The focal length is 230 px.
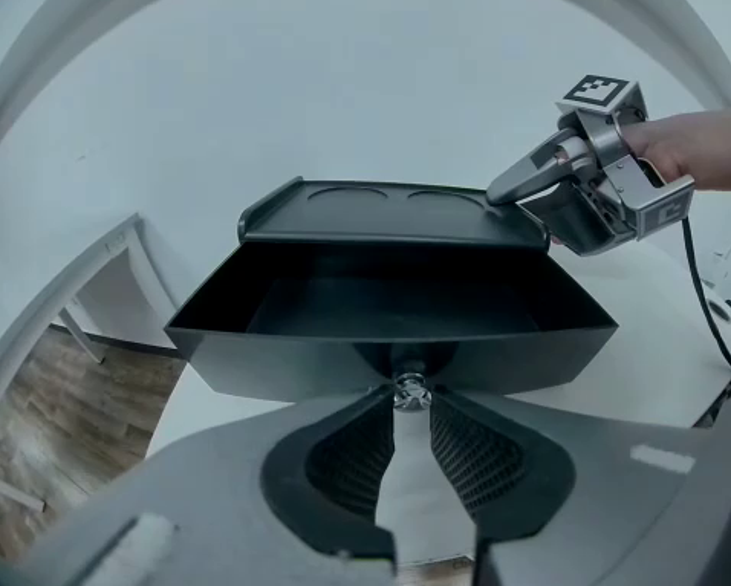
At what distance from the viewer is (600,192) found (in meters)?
0.12

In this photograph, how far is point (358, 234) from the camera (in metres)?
0.15

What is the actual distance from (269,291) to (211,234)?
566mm

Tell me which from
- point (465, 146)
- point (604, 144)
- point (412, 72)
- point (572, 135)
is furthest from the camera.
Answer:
point (465, 146)

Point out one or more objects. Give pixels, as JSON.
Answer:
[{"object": "small clear knob", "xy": [409, 384]}]

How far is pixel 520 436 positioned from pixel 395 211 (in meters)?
0.17

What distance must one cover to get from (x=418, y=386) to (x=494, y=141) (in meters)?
0.56

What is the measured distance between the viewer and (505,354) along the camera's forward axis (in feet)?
0.34

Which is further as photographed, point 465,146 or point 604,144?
point 465,146

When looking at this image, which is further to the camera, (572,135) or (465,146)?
(465,146)

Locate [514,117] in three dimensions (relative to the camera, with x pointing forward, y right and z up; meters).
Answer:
(0.362, 0.318, 0.395)

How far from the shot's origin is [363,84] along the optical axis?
378 mm

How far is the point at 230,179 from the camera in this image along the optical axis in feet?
1.68

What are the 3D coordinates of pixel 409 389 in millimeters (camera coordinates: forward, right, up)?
(105, 20, -46)

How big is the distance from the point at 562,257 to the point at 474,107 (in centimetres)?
37.5

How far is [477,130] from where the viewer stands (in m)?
0.40

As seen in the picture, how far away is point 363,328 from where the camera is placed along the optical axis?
0.16 metres

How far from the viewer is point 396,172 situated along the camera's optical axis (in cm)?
49.2
